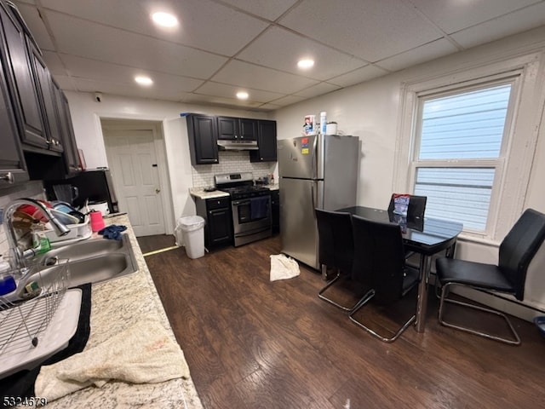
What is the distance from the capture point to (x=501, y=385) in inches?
56.1

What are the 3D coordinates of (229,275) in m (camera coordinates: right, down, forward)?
(-0.54, 0.89, 2.82)

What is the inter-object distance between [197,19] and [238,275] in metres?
2.50

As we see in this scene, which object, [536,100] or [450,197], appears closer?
[536,100]

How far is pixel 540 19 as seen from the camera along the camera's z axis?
159cm

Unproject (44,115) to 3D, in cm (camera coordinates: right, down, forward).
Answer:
(-132, -52, 131)

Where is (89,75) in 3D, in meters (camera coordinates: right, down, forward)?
(-1.93, -1.37, 2.38)

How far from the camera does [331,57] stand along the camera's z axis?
2127mm

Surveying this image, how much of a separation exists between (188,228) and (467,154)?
11.0 feet

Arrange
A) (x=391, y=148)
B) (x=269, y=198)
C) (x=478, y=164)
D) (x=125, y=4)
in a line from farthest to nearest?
(x=269, y=198) > (x=391, y=148) > (x=478, y=164) > (x=125, y=4)

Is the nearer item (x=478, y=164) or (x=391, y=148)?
(x=478, y=164)

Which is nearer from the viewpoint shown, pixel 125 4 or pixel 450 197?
pixel 125 4

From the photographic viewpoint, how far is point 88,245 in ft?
5.48

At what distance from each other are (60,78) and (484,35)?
13.3 feet

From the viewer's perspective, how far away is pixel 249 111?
14.4 feet

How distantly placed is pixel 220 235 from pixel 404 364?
274 cm

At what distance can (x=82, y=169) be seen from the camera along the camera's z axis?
8.85 ft

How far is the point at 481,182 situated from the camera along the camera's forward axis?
2.14 metres

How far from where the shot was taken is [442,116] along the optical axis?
2338 millimetres

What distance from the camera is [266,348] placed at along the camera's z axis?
69.0 inches

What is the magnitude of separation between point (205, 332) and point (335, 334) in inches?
43.3

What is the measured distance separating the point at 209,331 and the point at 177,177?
260cm

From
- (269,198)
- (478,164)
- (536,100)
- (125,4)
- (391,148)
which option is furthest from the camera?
(269,198)
